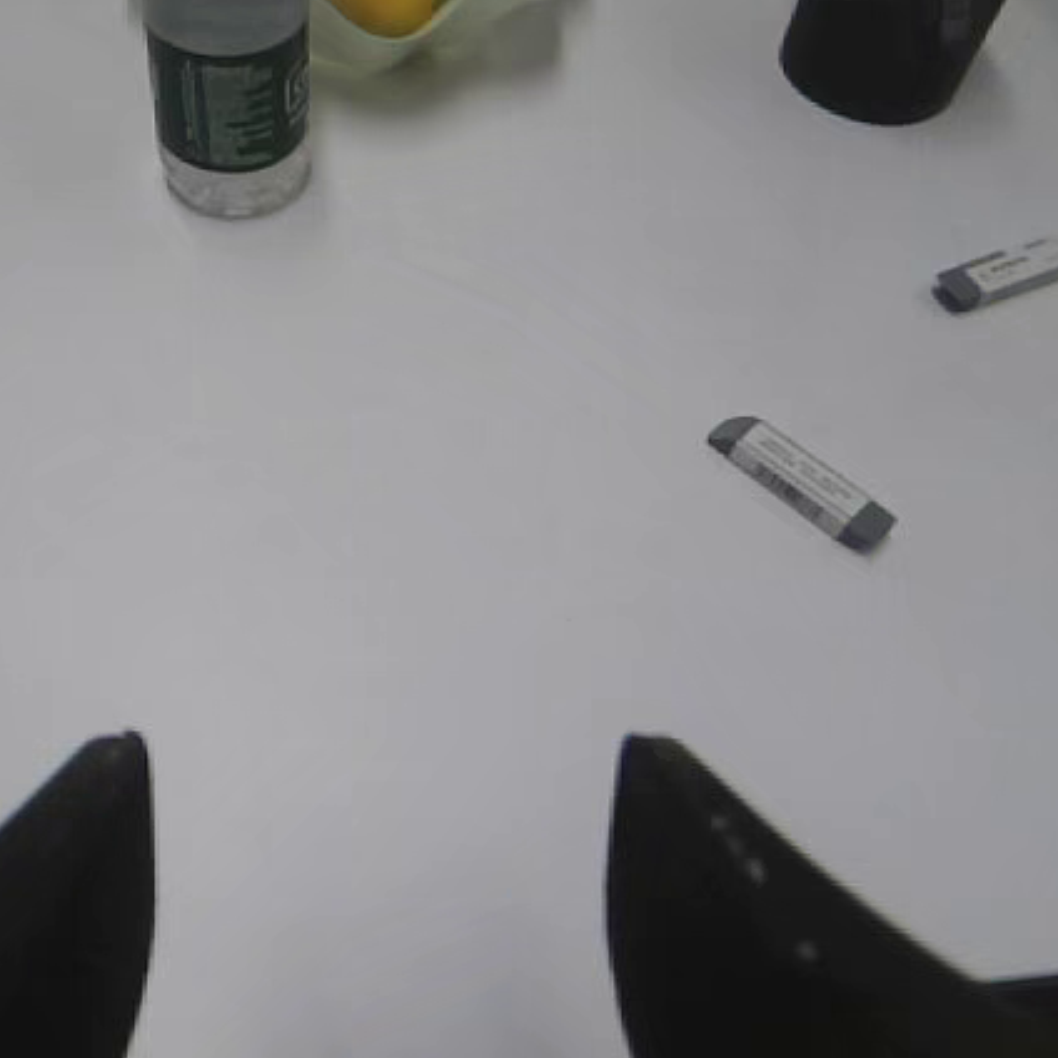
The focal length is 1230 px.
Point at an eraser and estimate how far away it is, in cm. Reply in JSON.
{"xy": [782, 465], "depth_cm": 41.1}
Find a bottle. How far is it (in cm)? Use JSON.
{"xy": [220, 1], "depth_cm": 40.5}
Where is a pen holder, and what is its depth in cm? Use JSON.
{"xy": [892, 21], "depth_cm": 49.7}
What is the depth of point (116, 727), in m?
0.353
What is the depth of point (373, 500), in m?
0.404
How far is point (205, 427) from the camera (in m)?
0.420
